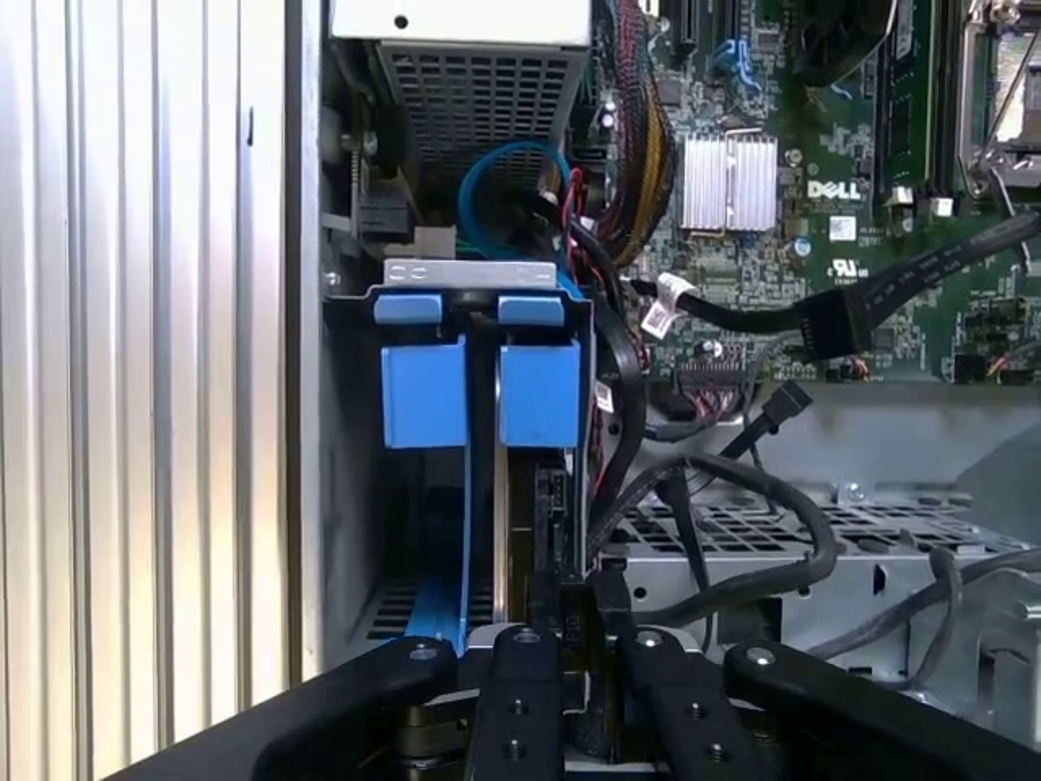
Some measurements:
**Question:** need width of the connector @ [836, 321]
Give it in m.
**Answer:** 0.014 m

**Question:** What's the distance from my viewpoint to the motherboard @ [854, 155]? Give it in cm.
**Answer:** 30.3 cm

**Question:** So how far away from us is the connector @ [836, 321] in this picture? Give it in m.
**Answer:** 0.130 m

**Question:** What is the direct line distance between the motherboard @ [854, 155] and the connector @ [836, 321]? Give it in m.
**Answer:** 0.220 m

